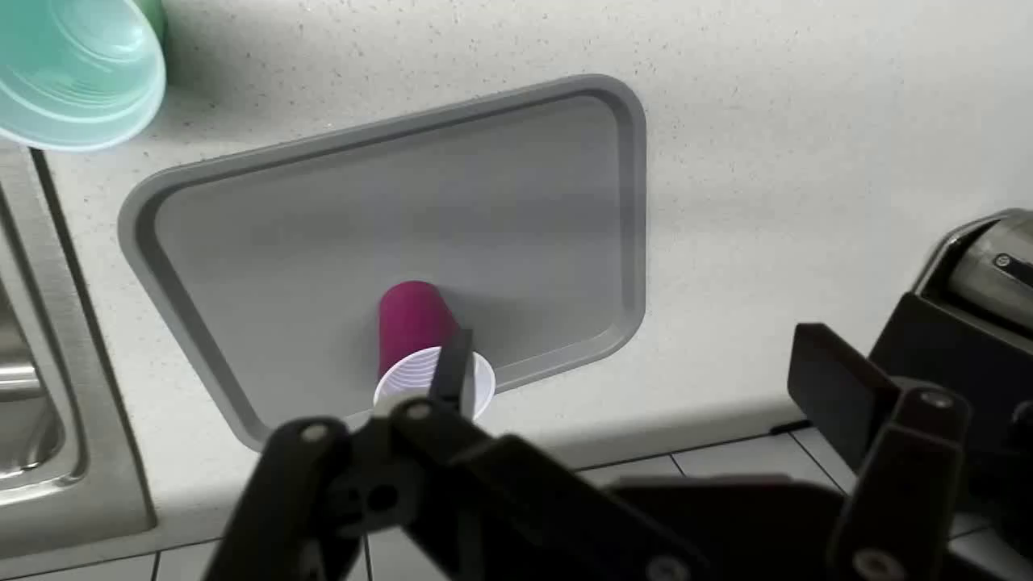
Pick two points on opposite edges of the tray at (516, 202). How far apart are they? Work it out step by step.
True size ~ 41.5 cm
Opposite edges: (164, 320), (645, 210)
Apparent size = sqrt((645 - 164)**2 + (320 - 210)**2) = 493 px
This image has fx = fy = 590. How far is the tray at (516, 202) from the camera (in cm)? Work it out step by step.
Distance from the camera = focal length * true size / apparent size = 590 * 41.5 / 493 = 49.7 cm
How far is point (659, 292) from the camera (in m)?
0.633
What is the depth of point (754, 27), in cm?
49.9
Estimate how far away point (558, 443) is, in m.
0.715
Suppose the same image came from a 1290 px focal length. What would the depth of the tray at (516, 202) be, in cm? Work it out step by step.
Distance from the camera = focal length * true size / apparent size = 1290 * 41.5 / 493 = 108.6 cm
